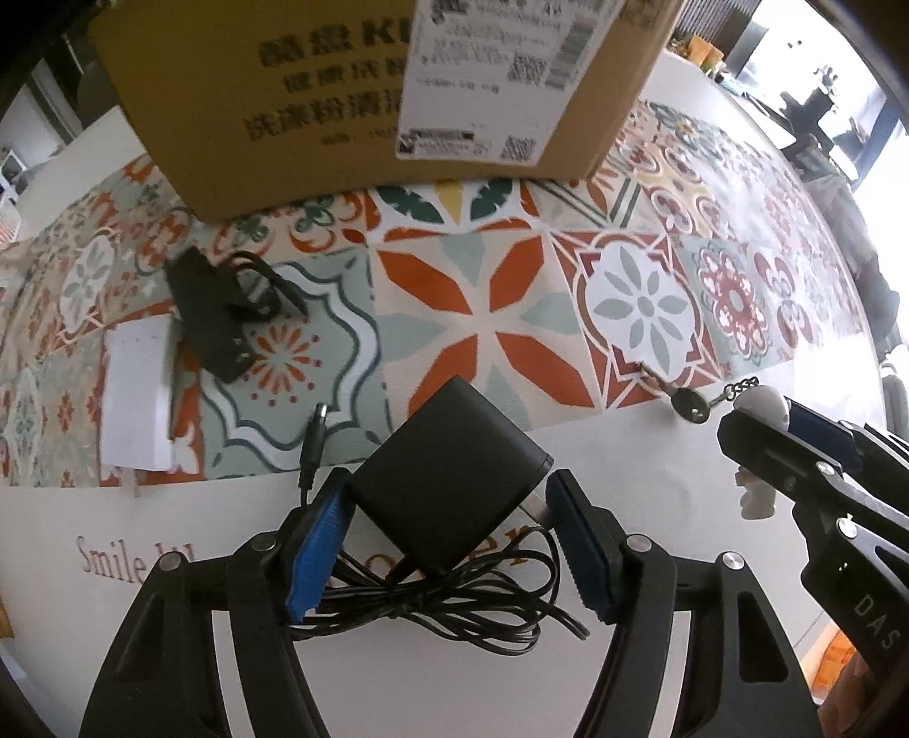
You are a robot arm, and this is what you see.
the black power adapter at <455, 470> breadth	5 cm.
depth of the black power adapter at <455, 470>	10 cm.
